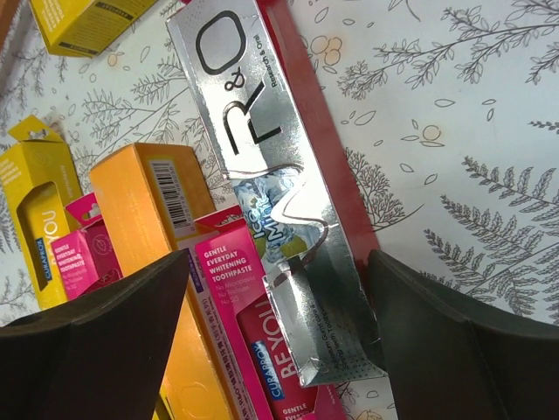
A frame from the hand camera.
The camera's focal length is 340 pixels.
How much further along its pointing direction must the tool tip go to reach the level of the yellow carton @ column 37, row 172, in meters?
That'd be 0.094 m.

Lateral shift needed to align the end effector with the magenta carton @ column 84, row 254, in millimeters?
Close to 125 mm left.

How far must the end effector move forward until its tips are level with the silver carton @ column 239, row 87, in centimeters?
5.7 cm along the approach axis.

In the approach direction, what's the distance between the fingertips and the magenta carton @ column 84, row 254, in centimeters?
3.9 cm along the approach axis.

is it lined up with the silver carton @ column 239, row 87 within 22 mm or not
No.

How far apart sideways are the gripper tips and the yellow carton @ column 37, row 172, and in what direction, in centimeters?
Looks like 17.0 cm left.

